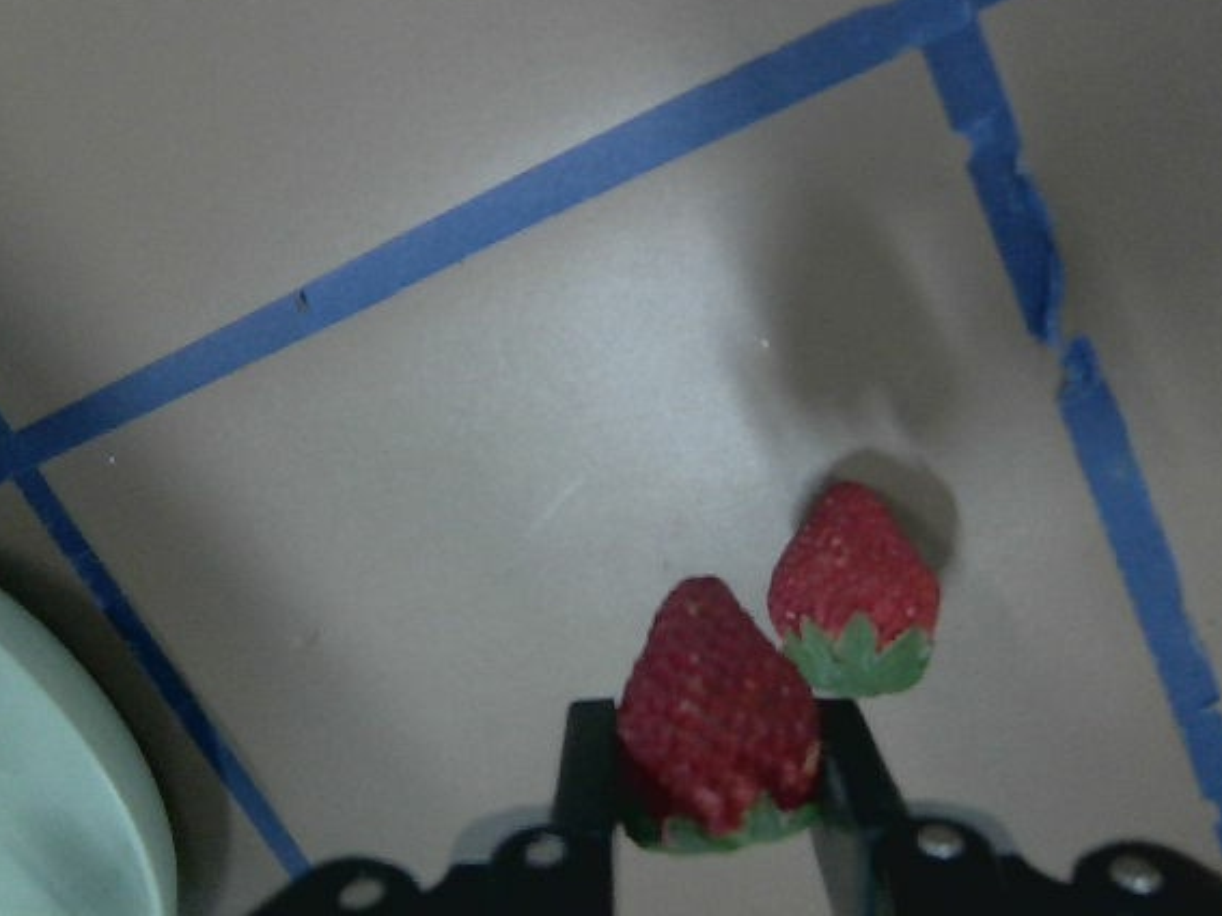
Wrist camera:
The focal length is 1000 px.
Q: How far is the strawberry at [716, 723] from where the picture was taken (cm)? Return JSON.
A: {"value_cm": 12.9}
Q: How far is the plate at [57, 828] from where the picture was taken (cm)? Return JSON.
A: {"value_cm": 28.8}
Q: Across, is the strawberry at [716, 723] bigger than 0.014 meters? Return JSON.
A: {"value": true}
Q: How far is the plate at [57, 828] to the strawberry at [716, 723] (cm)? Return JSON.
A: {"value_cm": 25.2}
